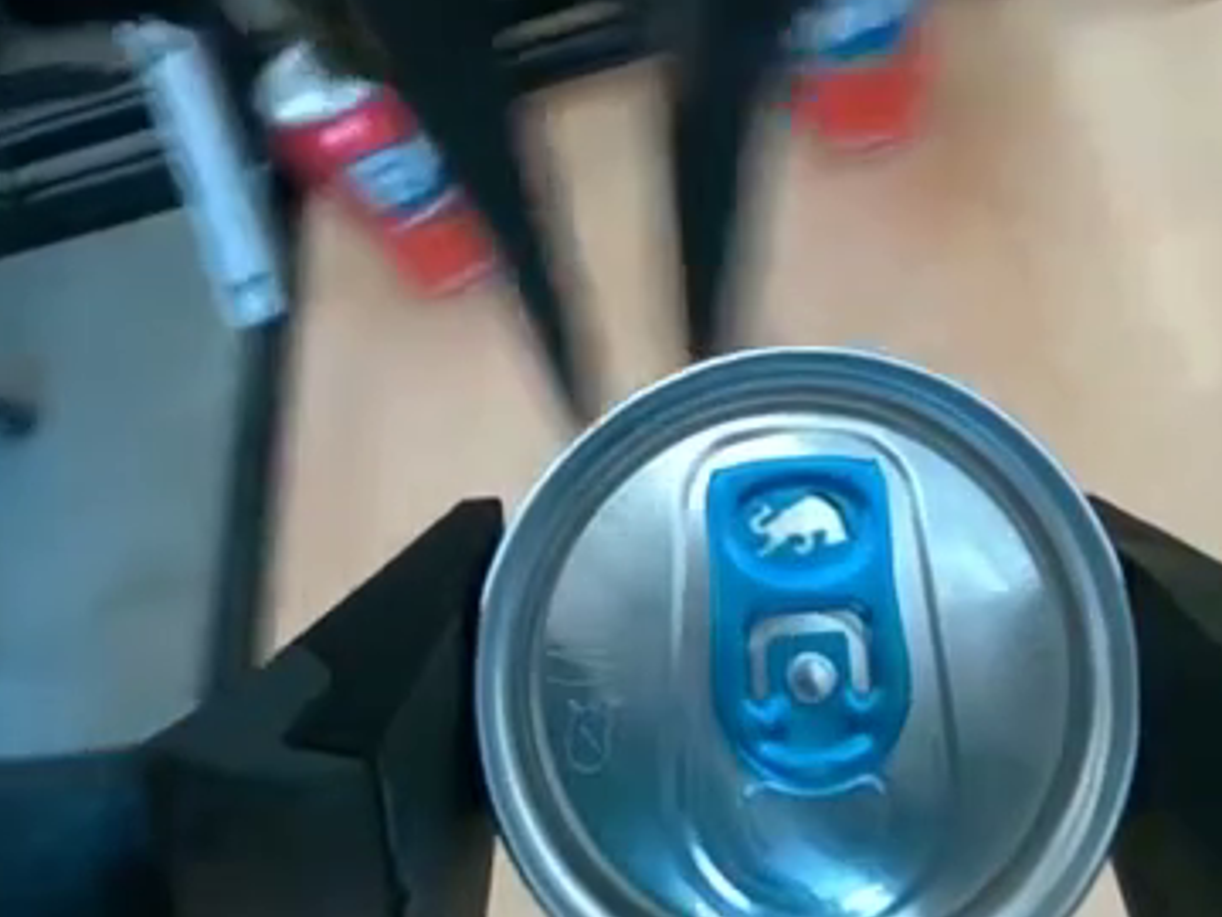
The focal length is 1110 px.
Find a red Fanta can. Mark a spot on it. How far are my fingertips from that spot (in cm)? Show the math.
Where the fingertips would meet: at (785, 581), depth ≈ 10.9 cm
Red Fanta can: at (354, 147), depth ≈ 43.1 cm
Forward = object depth - fingertip depth = 43.1 - 10.9 = 32.2 cm
Right of the fingertips ≈ -13.7 cm
Down from the fingertips ≈ -11.4 cm
Distance = √(forward² + right² + down²) = √(32.2² + (-13.7)² + (-11.4)²) = 36.8 cm
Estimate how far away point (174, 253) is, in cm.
190.6
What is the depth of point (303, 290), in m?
0.553
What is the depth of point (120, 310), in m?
1.844
